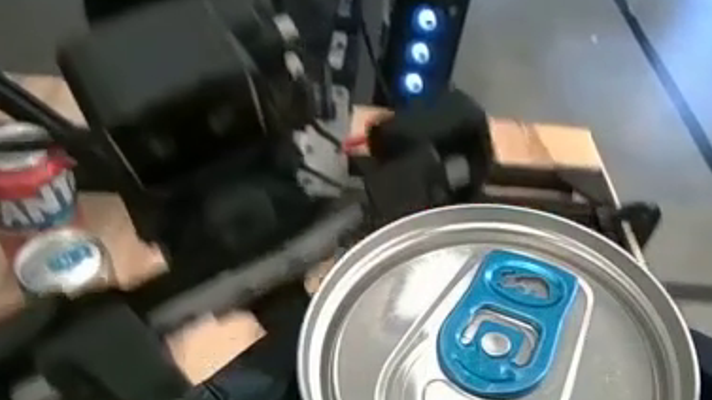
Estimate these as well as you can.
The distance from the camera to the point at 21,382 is 19.6 centimetres.
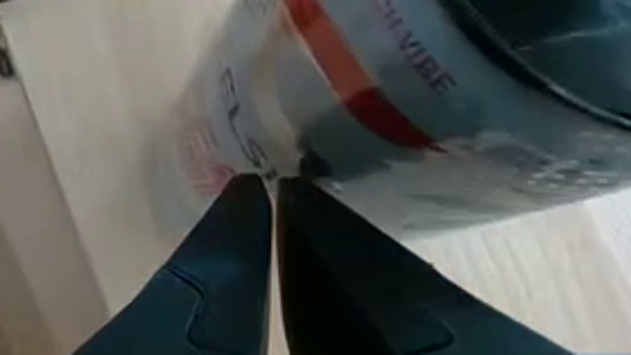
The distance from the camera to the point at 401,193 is 11.1 centimetres.
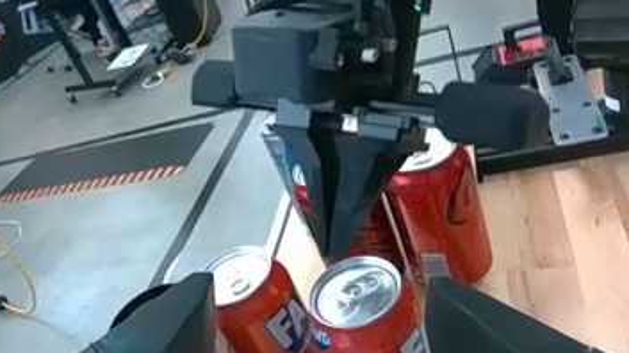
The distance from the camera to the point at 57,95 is 473.5 centimetres.
